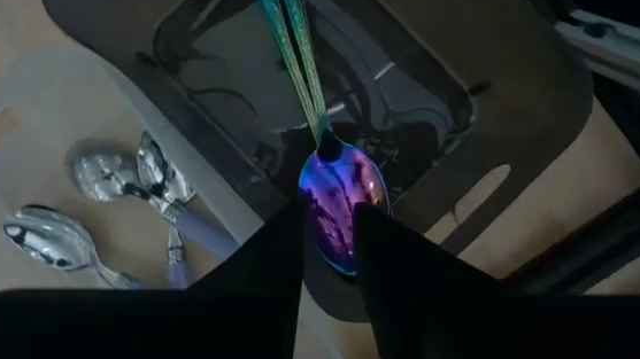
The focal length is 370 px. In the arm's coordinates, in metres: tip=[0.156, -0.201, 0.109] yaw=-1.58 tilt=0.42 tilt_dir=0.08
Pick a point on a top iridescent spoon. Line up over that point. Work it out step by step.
Top iridescent spoon: pixel (340, 182)
Spot straight below the gripper: (328, 211)
Error right in the image ≈ 0.005 m
Error up in the image ≈ 0.012 m
Image right, in the arm's axes = (cos(yaw), sin(yaw)) = (cos(-1.58), sin(-1.58)) = (-0.009, -1.000)
Image up, in the arm's axes = (-sin(yaw), cos(yaw)) = (1.000, -0.009)
Move = error right · image right + error up · image up = 0.005 · (-0.009, -1.000) + 0.012 · (1.000, -0.009) = (0.012, -0.005) m
New position = tip + move = (0.156, -0.201) + (0.012, -0.005) = (0.168, -0.206) m
Length of the move = √(0.012² + (-0.005)²) = 0.013 m
Lined up already (within 0.02 m)? 0.013 < 0.02, so yes
